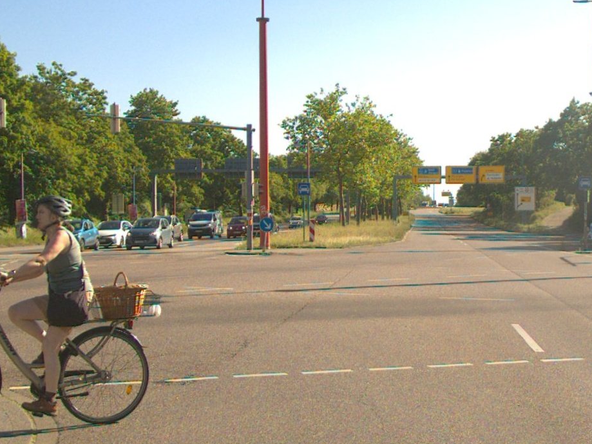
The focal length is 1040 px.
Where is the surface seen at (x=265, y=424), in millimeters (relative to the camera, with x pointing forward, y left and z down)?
(8160, 236, 1494)

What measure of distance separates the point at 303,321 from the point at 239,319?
3.51ft

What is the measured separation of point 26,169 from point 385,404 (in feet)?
231

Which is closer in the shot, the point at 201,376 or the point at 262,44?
the point at 201,376

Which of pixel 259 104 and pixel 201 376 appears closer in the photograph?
pixel 201 376

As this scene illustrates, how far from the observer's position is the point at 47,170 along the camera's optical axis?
77.0m

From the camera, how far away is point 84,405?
26.6 ft

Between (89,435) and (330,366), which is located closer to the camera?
(89,435)

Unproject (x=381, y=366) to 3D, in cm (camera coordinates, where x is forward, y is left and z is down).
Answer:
(1110, -91, 147)

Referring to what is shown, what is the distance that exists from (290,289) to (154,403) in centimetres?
1426

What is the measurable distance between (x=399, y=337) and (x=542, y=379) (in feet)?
11.7

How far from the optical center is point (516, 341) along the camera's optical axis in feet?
42.7

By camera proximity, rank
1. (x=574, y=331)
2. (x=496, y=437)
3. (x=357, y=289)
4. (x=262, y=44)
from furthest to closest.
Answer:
1. (x=262, y=44)
2. (x=357, y=289)
3. (x=574, y=331)
4. (x=496, y=437)

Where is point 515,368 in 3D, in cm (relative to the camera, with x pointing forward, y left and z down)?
(1078, -230, 148)

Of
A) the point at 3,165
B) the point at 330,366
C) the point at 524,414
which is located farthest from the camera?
the point at 3,165

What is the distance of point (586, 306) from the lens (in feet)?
59.1

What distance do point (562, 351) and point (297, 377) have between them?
356 cm

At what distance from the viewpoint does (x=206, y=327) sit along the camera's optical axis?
14.9 metres

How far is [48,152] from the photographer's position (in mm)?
79185

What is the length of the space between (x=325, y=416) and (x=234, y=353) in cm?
399

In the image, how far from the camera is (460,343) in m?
12.9

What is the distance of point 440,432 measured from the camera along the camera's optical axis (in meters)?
7.72

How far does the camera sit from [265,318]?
1618 centimetres
